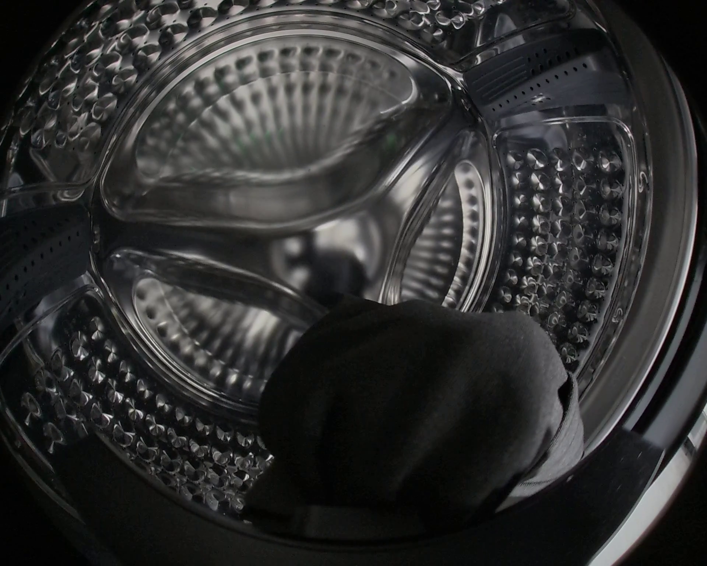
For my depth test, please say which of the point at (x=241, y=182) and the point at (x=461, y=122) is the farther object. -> The point at (x=461, y=122).
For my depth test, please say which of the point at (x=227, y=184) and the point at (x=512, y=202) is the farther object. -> The point at (x=512, y=202).
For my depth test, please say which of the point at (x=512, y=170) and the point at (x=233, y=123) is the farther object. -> The point at (x=512, y=170).
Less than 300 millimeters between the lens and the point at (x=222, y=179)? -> Yes.
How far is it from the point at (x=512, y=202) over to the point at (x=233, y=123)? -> 327 millimeters.
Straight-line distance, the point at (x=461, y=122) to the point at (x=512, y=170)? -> 97 millimeters.
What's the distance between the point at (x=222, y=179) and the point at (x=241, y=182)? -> 17 millimeters.
